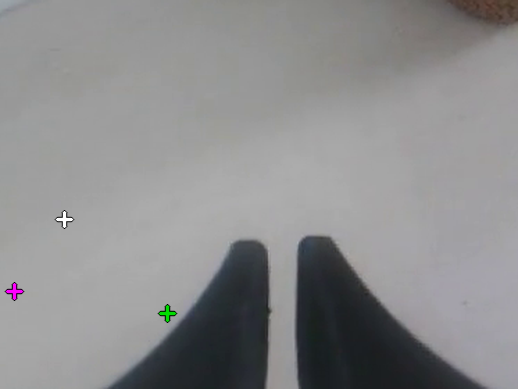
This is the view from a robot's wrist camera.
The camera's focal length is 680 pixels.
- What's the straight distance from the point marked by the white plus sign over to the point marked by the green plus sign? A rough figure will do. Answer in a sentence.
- A string stretched from the point marked by the white plus sign to the point marked by the green plus sign would measure 11 centimeters.
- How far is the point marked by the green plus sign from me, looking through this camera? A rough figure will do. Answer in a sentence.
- The distance from the camera to the point marked by the green plus sign comes out to 44 centimeters.
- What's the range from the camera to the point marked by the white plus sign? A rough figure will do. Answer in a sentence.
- The camera depth at the point marked by the white plus sign is 49 centimeters.
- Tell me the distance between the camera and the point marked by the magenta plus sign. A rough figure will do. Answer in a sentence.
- From the lens, the point marked by the magenta plus sign is about 48 centimeters away.
